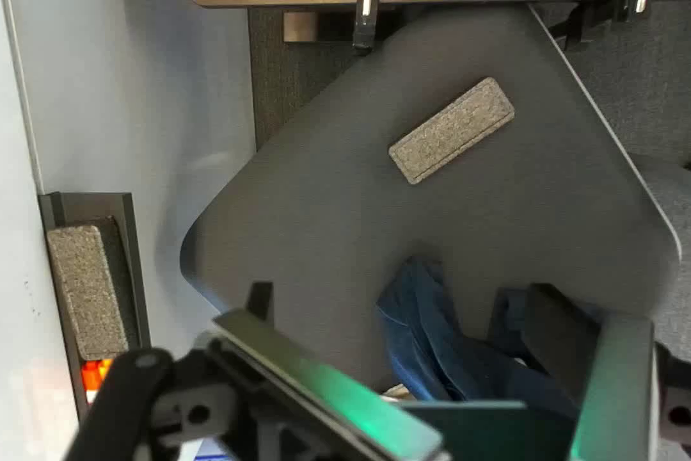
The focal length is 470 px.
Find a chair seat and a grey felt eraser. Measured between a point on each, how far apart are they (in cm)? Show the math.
Chair seat: pixel (309, 211), depth: about 55.6 cm
Grey felt eraser: pixel (452, 130), depth: about 50.7 cm
Gap across the image: about 17.5 cm
Depth gap = 55.6 - 50.7 = 4.9 cm
Straight-line distance = sqrt(gap across the image^2 + depth gap^2) = sqrt(17.5^2 + 4.9^2) = 18.2 cm
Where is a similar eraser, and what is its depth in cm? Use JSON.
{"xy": [86, 291], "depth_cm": 44.8}
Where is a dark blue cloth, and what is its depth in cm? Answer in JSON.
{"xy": [431, 333], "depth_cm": 54.7}
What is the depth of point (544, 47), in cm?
47.2
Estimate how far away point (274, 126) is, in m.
1.424
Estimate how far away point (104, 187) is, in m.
0.560
